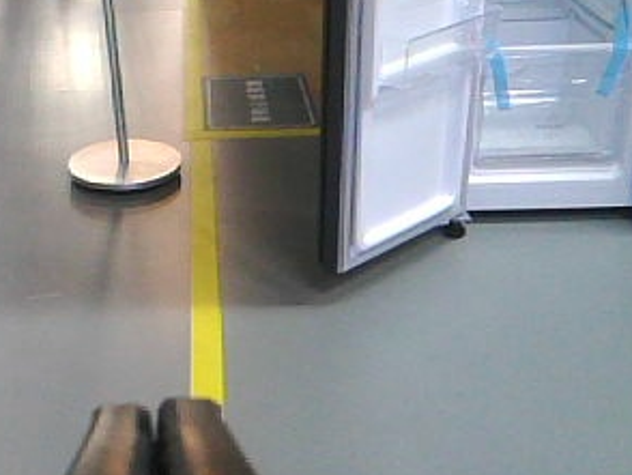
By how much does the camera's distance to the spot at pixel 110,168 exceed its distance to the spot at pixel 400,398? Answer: Around 2.6 ft.
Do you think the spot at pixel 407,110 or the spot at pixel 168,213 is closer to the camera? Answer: The spot at pixel 407,110.
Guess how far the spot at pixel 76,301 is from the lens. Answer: Around 6.5 ft.
